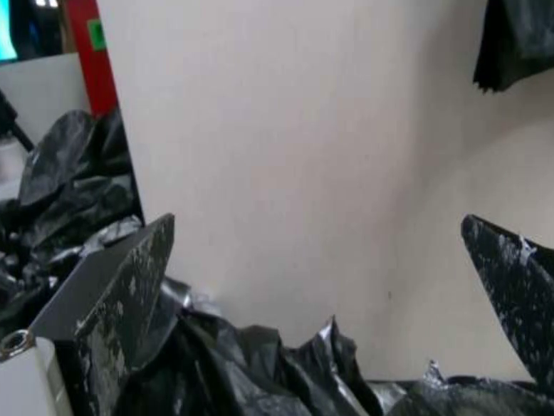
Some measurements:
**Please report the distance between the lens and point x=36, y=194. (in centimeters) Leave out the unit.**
54.0

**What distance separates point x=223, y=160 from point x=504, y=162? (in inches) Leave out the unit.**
14.3

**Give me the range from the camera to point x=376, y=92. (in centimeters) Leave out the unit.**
42.9

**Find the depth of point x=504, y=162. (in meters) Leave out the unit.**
0.419

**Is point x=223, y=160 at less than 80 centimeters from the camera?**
yep

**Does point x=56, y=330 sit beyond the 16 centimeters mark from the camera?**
nope

